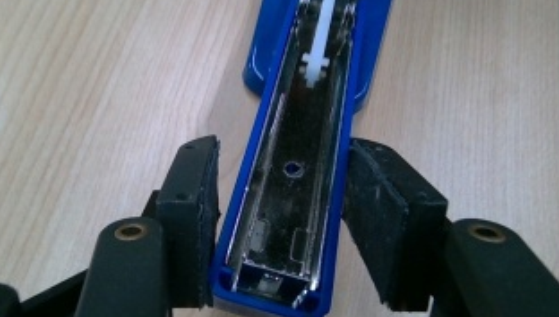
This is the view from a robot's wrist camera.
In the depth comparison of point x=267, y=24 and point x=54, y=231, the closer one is point x=54, y=231.
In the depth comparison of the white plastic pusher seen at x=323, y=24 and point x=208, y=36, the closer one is the white plastic pusher seen at x=323, y=24.
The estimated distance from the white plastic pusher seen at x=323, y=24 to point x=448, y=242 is 7.6 centimeters.
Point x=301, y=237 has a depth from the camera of 9.1 centimeters.
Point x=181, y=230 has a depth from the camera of 7.3 centimeters.
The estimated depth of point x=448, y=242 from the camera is 7.1 centimeters.
